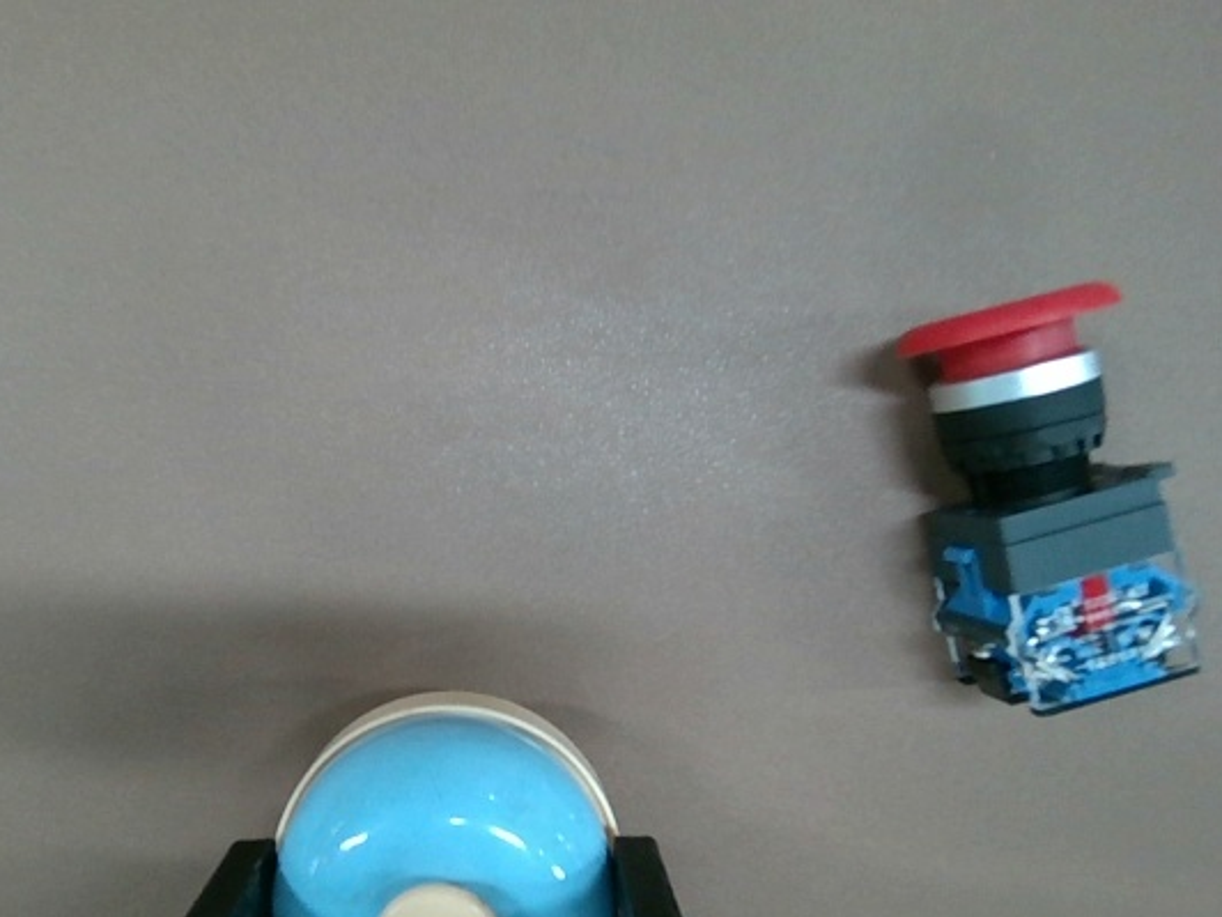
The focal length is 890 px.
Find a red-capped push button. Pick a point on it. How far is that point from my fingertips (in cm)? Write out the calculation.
Where the fingertips would meet: at (442, 879), depth ≈ 16.4 cm
Red-capped push button: at (1030, 332), depth ≈ 15.9 cm
Forward = object depth − fingertip depth = 15.9 − 16.4 = -0.5 cm
Right of the fingertips ≈ 10.6 cm
Down from the fingertips ≈ -10.0 cm
Distance = √(forward² + right² + down²) = √((-0.5)² + 10.6² + (-10.0)²) = 14.6 cm
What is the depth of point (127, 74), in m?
0.180
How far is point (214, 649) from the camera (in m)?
0.188
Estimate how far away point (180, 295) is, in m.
0.183
